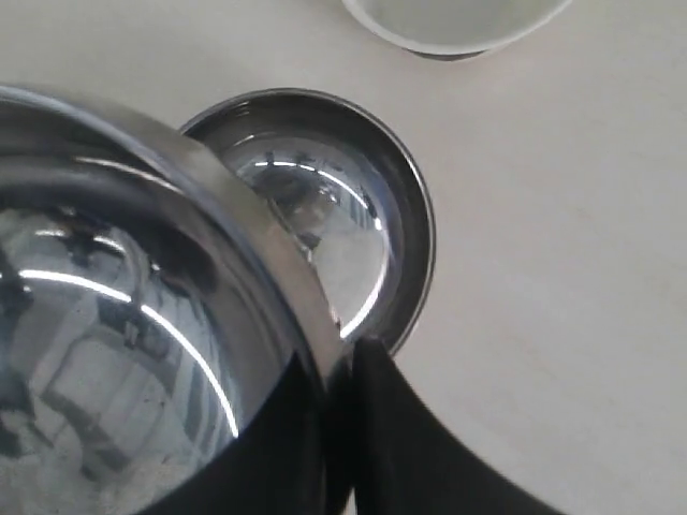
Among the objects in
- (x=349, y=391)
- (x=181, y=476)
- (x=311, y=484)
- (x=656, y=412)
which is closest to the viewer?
(x=311, y=484)

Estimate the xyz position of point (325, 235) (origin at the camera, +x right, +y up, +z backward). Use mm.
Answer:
(-8, 0, -261)

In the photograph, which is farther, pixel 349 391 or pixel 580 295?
pixel 580 295

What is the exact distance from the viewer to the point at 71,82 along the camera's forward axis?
0.34m

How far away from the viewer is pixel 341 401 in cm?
10.0

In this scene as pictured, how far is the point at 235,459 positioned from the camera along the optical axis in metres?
0.07

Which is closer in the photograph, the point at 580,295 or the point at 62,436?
the point at 62,436

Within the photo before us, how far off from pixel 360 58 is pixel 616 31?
13.7 cm

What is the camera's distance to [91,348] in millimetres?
137

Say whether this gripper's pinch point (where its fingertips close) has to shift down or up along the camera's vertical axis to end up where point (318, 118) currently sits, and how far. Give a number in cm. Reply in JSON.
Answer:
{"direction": "up", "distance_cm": 8.7}

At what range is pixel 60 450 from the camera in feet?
0.44

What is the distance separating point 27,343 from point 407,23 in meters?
0.25

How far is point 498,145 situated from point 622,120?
0.202 feet

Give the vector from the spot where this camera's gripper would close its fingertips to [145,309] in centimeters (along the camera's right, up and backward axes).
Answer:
(-5.1, 1.3, -1.9)

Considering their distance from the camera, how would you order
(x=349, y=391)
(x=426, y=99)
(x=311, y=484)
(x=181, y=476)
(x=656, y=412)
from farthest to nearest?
(x=426, y=99) > (x=656, y=412) > (x=181, y=476) > (x=349, y=391) > (x=311, y=484)

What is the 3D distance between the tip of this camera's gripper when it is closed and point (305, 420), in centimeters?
3.9

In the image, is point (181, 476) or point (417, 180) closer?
point (181, 476)

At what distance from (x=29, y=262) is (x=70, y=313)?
0.057 ft

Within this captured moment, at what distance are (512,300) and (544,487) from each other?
85 mm

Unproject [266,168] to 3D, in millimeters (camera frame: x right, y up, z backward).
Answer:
(-37, 33, -259)

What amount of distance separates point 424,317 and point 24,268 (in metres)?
0.18

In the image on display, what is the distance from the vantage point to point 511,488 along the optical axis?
0.211 ft

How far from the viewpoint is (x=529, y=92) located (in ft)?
0.93

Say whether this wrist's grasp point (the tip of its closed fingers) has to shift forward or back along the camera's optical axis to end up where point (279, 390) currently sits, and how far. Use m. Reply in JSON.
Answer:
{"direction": "back", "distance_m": 0.029}

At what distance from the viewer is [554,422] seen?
0.25 meters

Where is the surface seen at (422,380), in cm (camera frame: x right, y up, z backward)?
(4.0, -7.2, -26.3)

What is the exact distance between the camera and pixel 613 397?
0.25 metres
